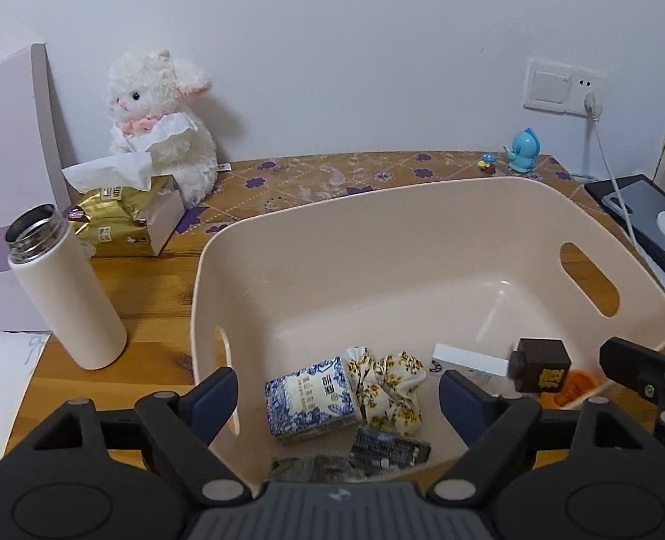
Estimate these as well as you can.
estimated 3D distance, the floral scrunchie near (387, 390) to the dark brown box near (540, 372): 12.2 cm
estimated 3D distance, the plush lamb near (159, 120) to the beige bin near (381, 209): 33.5 cm
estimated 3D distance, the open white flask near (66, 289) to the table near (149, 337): 10.7 cm
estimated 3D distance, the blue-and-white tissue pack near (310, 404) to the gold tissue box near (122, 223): 32.7 cm
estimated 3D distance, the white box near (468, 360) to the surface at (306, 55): 47.3 cm
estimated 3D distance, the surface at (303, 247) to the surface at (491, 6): 48.7 cm
